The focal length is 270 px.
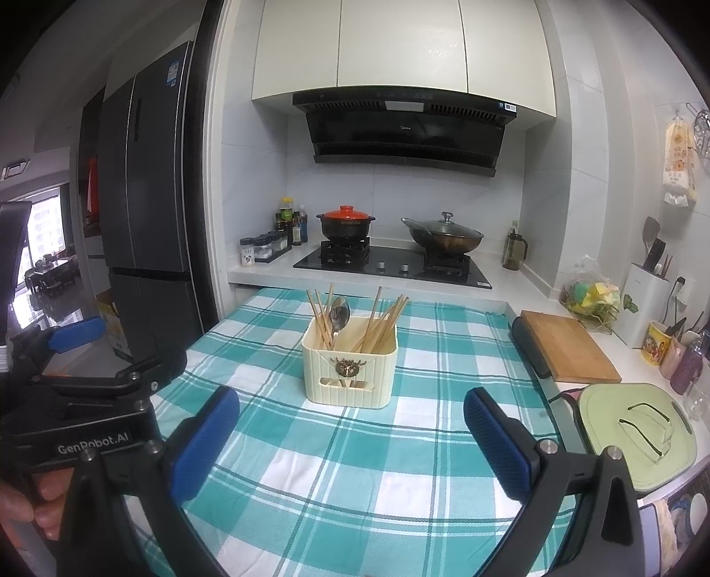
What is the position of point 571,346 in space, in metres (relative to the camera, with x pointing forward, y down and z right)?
(0.497, 0.097, 0.540)

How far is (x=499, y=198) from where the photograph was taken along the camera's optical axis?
113.2 centimetres

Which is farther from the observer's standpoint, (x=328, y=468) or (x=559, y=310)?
(x=559, y=310)

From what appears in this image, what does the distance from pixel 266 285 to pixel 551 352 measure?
0.907 m

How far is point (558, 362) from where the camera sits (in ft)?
1.470

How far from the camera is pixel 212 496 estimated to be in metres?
0.280

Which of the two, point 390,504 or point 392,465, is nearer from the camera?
point 390,504

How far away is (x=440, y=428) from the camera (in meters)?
0.424

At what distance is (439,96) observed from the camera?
72.9 cm

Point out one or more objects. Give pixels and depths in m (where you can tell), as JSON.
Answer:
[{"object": "wooden cutting board", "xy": [568, 346], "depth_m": 0.496}, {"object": "green board", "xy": [635, 431]}]

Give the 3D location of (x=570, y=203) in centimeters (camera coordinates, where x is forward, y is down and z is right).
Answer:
(66.3, -35.9, 76.4)

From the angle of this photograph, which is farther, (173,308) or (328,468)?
(173,308)

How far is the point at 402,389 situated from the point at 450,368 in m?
0.136

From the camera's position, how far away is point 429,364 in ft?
1.940

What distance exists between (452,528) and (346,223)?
39.91 inches

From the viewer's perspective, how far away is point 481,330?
72.3cm

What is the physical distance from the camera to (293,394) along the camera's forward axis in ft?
1.629

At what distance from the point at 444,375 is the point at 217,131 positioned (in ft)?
3.360
